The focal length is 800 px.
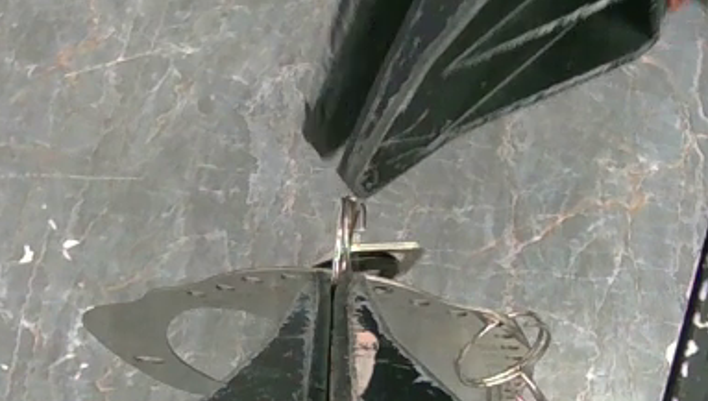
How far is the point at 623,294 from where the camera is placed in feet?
1.428

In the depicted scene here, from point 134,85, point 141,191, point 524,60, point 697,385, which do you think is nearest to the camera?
point 524,60

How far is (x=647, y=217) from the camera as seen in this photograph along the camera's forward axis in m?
0.454

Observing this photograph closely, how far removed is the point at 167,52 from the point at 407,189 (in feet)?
0.590

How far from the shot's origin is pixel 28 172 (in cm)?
47.5

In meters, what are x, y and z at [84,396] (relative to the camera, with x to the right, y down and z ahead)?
(-0.142, 0.103, 0.419)

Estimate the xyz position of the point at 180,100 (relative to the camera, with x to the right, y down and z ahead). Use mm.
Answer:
(-108, -62, 493)

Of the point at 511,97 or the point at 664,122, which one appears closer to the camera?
the point at 511,97

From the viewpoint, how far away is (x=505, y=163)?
0.470 meters

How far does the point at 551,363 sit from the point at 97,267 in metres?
0.254

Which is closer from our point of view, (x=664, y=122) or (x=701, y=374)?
(x=701, y=374)

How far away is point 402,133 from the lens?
0.179 metres

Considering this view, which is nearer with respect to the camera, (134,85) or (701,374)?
(701,374)

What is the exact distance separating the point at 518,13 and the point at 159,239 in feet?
1.068

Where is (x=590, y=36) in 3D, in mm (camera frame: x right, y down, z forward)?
(55, -38, 185)

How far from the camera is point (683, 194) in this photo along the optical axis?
0.459 meters

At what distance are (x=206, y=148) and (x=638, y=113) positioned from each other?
0.261m

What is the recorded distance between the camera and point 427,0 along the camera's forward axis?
0.514 feet

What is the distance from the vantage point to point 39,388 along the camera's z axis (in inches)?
16.56

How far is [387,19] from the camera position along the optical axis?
17.4cm

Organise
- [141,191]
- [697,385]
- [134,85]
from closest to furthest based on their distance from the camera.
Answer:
[697,385], [141,191], [134,85]

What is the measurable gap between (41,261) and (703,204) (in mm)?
378

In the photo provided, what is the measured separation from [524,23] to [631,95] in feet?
1.127
